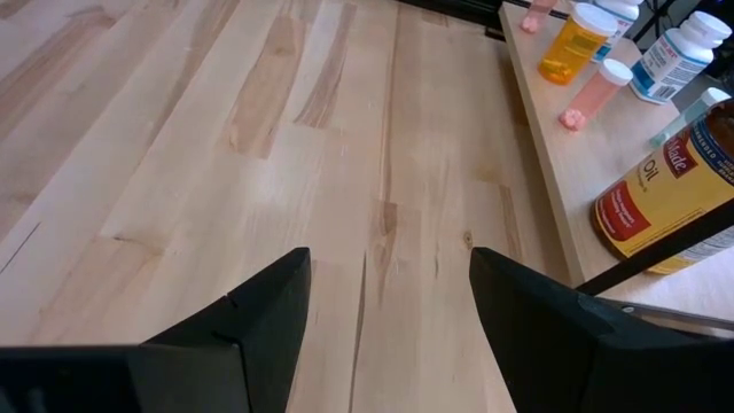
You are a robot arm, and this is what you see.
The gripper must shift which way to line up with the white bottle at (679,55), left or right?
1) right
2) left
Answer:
1) right
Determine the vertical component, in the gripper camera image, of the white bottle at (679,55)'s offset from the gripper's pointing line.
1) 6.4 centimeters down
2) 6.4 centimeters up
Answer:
2) 6.4 centimeters up
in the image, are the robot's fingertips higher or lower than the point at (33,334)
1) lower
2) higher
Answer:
2) higher
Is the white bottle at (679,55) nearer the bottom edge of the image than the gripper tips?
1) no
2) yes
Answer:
1) no
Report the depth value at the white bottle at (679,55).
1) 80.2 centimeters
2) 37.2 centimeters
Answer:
2) 37.2 centimeters
